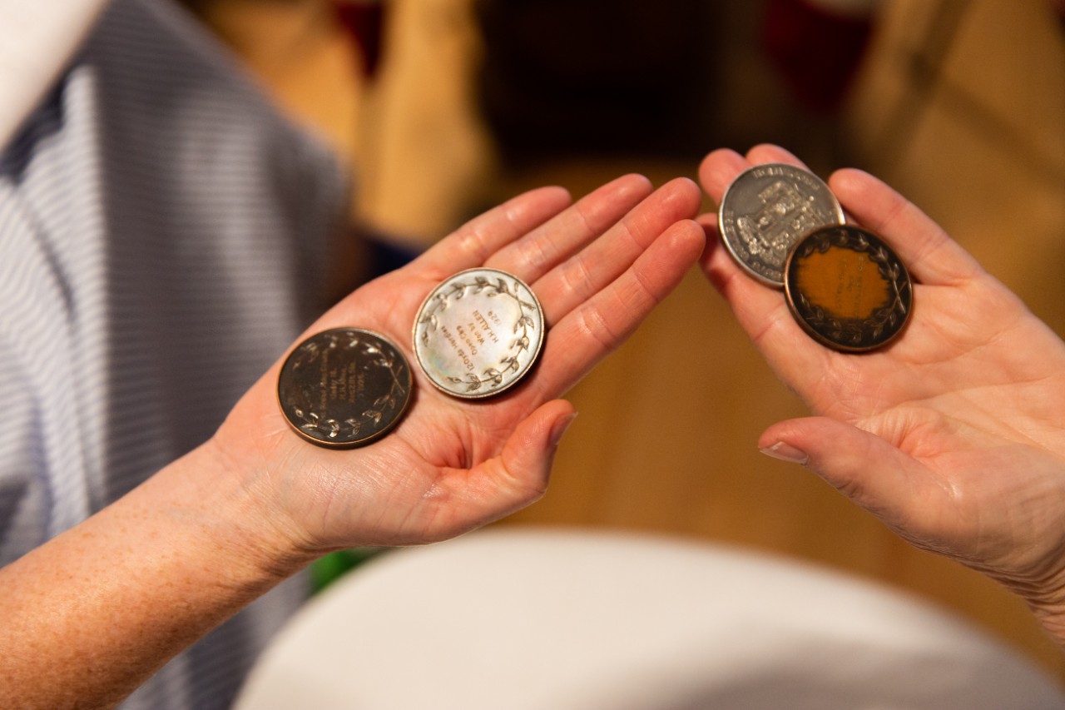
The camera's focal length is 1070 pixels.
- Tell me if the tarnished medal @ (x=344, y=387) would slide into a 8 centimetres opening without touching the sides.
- Yep
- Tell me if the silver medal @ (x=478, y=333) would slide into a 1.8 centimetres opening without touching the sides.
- Nope
